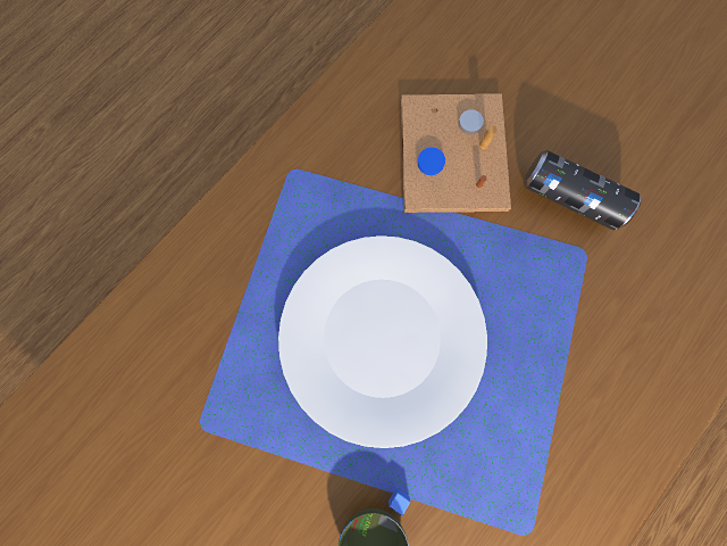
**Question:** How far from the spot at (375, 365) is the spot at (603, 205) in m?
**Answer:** 0.349 meters

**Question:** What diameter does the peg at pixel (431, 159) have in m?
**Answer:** 0.037 meters

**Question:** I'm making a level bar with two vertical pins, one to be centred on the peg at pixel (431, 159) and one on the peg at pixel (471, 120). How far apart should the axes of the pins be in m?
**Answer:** 0.082 meters

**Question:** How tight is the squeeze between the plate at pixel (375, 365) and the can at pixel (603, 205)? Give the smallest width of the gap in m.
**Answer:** 0.145 meters

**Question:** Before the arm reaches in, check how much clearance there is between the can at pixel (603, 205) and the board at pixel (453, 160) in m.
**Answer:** 0.018 meters

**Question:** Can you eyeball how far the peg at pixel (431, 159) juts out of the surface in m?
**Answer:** 0.009 meters

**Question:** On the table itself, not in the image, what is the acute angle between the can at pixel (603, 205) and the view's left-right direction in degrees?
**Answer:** 28 deg

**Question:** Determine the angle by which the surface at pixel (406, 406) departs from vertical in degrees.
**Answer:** 73 deg

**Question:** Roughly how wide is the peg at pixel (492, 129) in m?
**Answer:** 0.012 meters

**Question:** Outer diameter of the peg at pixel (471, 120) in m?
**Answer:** 0.033 meters

